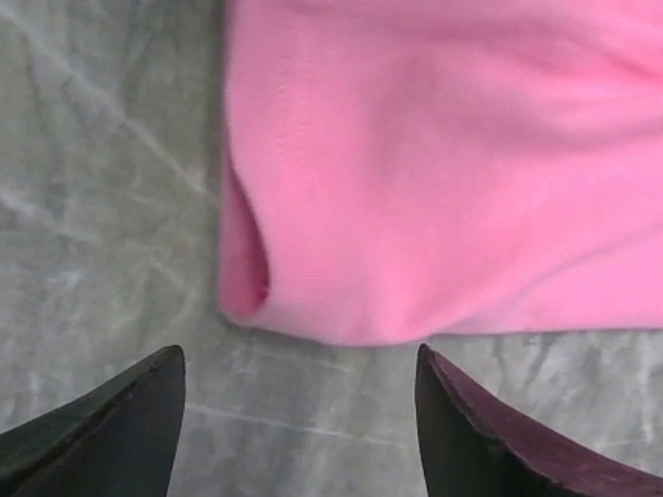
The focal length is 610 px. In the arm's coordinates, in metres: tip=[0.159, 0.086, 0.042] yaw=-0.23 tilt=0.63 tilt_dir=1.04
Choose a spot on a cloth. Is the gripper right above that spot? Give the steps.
Cloth: pixel (503, 123)
Spot straight below the gripper: (275, 315)
Error right in the picture ≈ 0.071 m
Error up in the picture ≈ 0.056 m
Picture right, in the arm's axes = (cos(yaw), sin(yaw)) = (cos(-0.23), sin(-0.23)) = (0.974, -0.228)
Picture up, in the arm's axes = (-sin(yaw), cos(yaw)) = (0.228, 0.974)
Move = error right · picture right + error up · picture up = 0.071 · (0.974, -0.228) + 0.056 · (0.228, 0.974) = (0.082, 0.038) m
Target = tip + move = (0.159, 0.086) + (0.082, 0.038) = (0.241, 0.124) m
Distance to move = √(0.082² + 0.038²) = 0.090 m
Lined up (within 0.02 m)? 0.090 ≥ 0.02, so no
